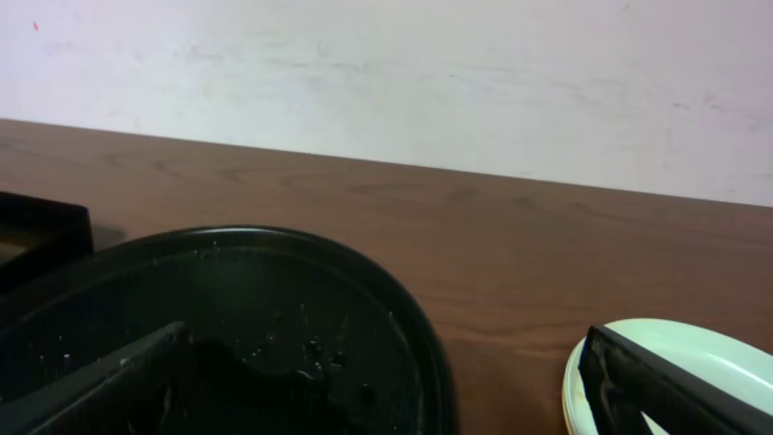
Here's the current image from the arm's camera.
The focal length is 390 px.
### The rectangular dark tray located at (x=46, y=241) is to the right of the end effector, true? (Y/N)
N

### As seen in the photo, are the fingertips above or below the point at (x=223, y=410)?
above

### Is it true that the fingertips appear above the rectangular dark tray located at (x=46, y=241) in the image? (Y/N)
N

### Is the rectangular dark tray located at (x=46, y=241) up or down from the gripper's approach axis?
down

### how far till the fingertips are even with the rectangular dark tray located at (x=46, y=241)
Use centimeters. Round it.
22 cm

